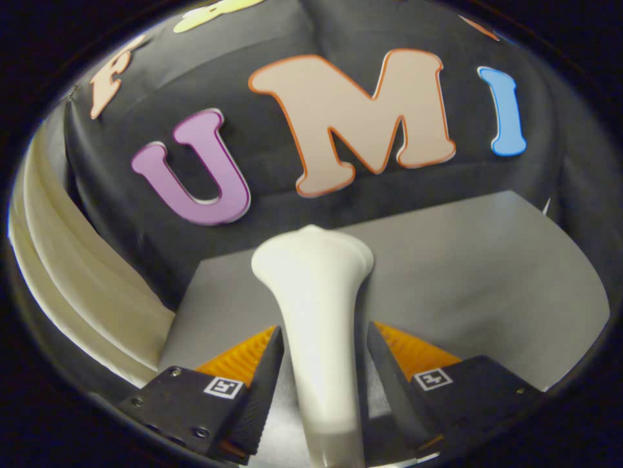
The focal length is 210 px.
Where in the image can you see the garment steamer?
(317,311)

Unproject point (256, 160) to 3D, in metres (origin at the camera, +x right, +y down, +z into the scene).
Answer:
(-0.104, -0.155, 0.355)

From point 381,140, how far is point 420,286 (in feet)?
0.916

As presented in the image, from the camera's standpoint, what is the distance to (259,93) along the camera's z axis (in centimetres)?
26.9

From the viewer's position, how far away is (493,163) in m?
0.310

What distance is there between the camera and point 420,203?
1.302 ft

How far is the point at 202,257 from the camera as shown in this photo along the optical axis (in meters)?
0.538

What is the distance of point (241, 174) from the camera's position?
377mm

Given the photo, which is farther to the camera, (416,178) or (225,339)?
(416,178)

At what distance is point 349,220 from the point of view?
0.434 metres

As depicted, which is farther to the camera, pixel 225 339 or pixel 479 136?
pixel 479 136

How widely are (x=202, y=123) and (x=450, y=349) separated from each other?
1.704ft

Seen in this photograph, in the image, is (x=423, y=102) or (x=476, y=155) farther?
(x=476, y=155)

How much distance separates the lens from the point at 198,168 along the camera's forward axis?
1.206 ft

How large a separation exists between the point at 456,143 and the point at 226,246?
593mm

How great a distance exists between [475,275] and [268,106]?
0.422m

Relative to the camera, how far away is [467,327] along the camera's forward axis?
142 mm

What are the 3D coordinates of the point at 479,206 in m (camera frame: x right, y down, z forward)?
(0.326, -0.066, 0.309)
